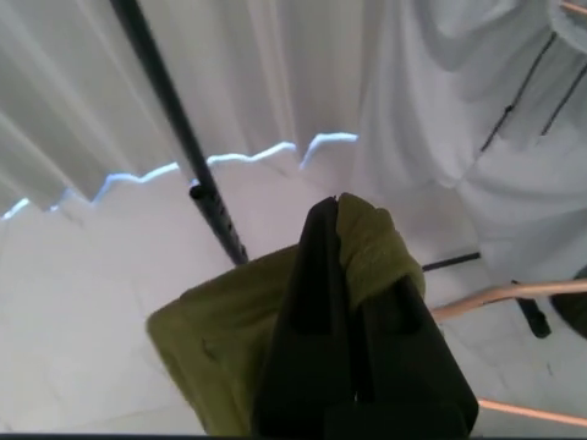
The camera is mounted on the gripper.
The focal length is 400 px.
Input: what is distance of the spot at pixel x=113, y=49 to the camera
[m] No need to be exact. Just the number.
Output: 1.03
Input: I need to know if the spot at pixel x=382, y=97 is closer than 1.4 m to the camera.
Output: Yes.
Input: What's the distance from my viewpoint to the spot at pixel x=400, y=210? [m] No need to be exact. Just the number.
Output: 1.35
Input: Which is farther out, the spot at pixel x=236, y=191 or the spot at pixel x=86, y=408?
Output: spot at pixel x=236, y=191
